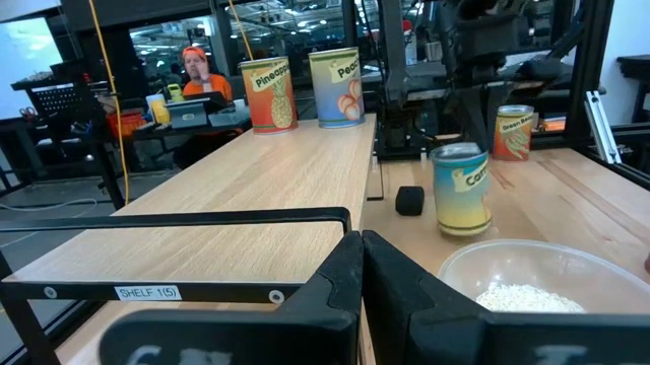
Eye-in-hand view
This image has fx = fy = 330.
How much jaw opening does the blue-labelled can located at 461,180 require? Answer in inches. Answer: ~2.5 inches
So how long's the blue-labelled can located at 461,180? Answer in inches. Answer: ~4.6 inches
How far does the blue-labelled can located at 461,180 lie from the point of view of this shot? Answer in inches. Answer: ~15.2 inches
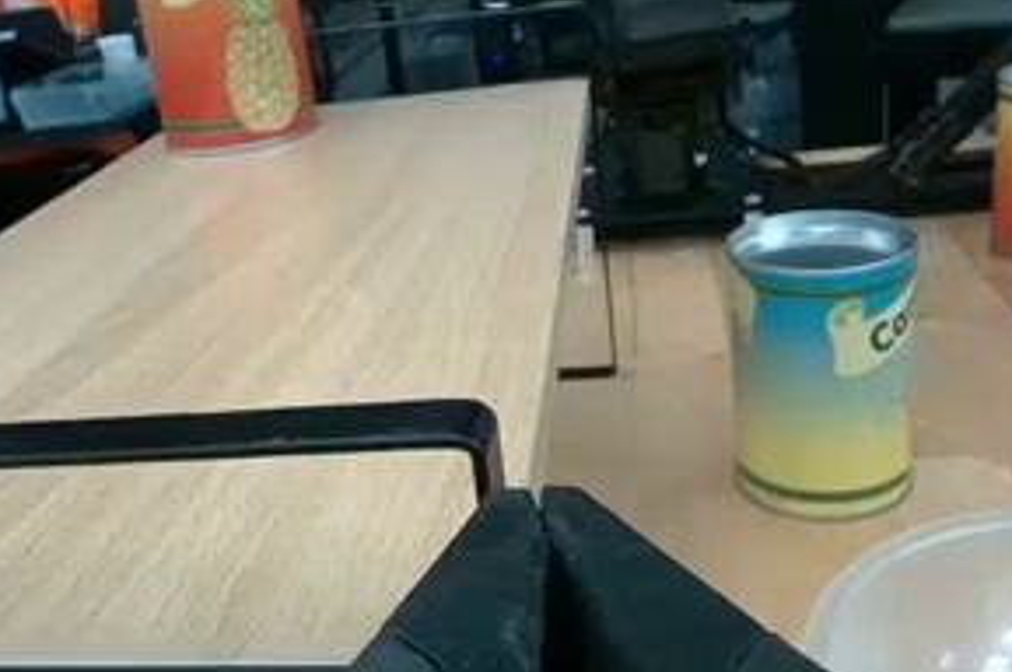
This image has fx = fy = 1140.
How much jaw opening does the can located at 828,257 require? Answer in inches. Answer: ~2.5 inches
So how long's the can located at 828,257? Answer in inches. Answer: ~4.5 inches
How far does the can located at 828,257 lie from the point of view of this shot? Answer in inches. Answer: ~15.7 inches
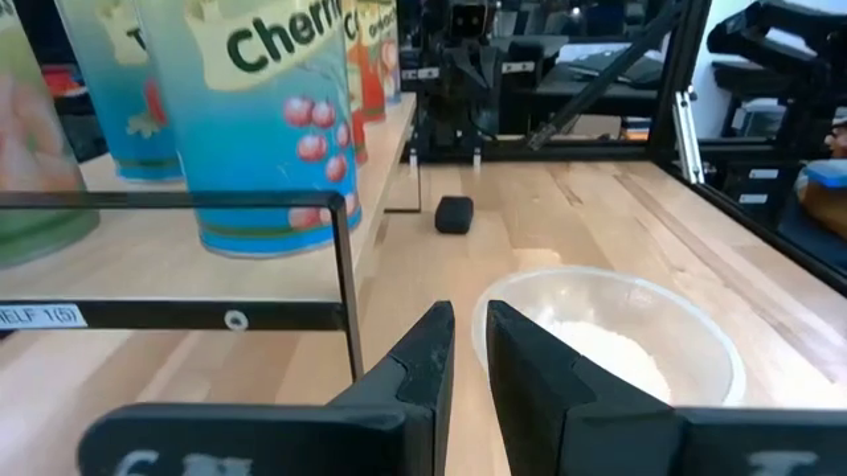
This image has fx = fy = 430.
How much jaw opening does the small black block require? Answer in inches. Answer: ~1.7 inches
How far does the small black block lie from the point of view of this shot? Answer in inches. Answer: ~19.8 inches
